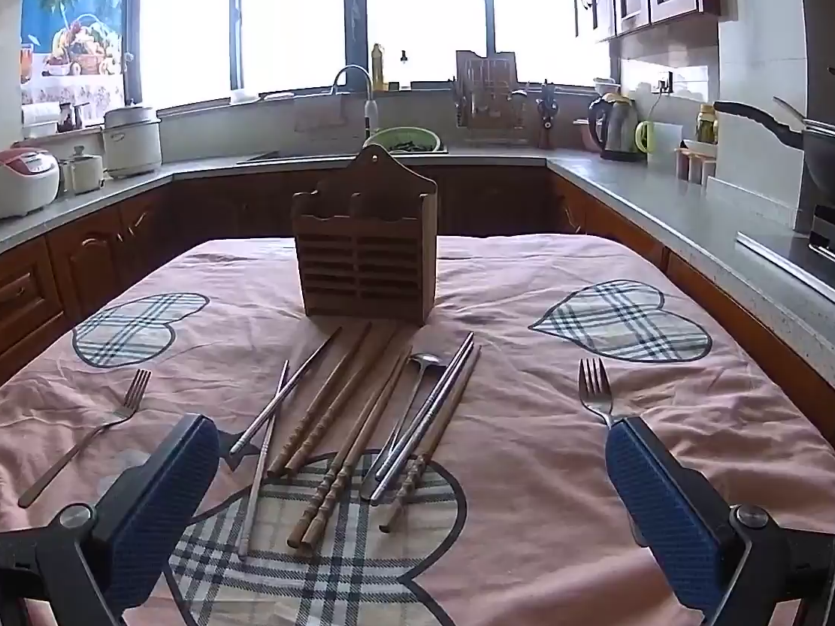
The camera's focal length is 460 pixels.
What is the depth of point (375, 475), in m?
0.271
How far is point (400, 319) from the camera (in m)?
0.472
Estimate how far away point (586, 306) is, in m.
0.480
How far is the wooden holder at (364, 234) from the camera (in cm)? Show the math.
Actual size ≈ 18.3 cm
Opposite edges: (361, 317), (367, 146)
Size in the image = sqrt((367 - 361)^2 + (317 - 146)^2) = 171 px
Depth = focal length * actual size / size in the image = 460 * 18.3 / 171 = 49.2 cm
